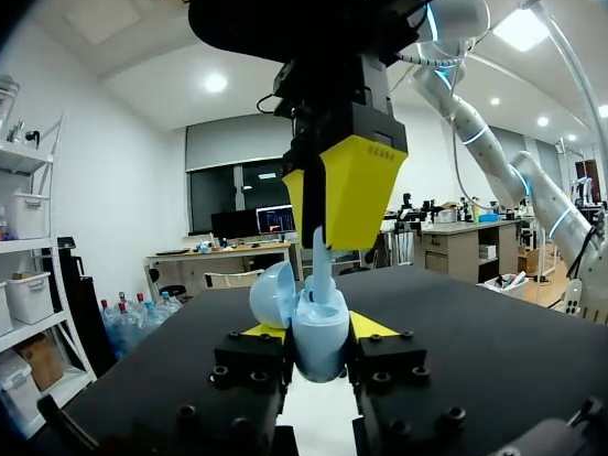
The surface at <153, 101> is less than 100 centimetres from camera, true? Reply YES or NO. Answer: NO
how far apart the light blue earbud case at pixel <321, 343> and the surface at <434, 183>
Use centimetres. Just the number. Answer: 341.8
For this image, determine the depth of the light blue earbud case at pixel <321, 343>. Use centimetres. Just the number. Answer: 7.9
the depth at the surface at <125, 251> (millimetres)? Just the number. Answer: 1881
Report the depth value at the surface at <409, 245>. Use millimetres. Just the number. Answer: 2484
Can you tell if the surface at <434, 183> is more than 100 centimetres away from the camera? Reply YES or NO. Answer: YES
